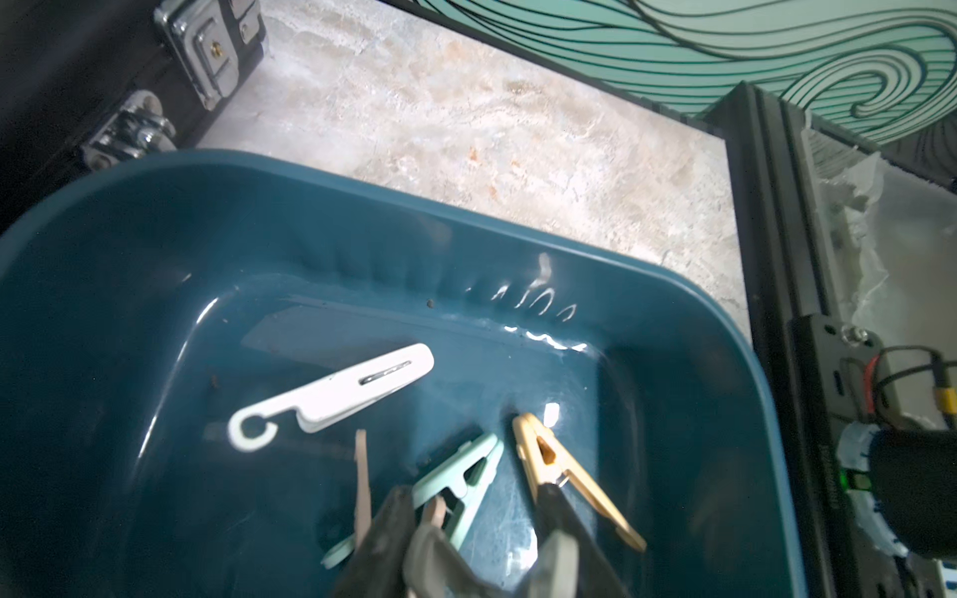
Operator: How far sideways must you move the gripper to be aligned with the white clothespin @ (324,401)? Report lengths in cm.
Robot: 6.2 left
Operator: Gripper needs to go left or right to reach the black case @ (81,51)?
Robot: left
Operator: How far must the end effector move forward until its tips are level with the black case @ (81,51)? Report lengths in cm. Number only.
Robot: 7.5
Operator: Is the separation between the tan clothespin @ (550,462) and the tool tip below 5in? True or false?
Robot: true
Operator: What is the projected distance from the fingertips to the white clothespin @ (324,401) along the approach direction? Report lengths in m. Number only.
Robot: 0.047
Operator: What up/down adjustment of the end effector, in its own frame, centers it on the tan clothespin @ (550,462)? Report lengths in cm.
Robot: 4.2 down
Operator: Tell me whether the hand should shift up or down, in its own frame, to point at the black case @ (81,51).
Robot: up
